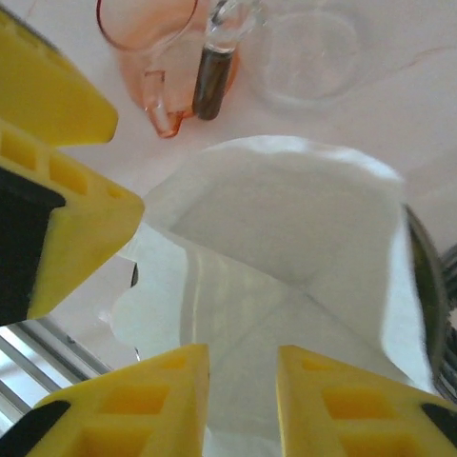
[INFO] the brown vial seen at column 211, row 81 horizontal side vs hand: left
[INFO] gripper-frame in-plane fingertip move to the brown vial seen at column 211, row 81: left: 0.022 metres and up: 0.047 metres
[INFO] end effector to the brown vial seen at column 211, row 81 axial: 0.206 metres
